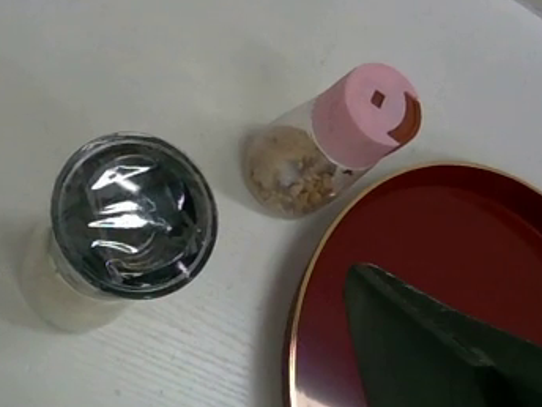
- the pink-capped jar tip-to-tip length: 11.5 centimeters
- closest between the round red plate and the pink-capped jar: the pink-capped jar
- breadth of the pink-capped jar: 4.9 centimeters
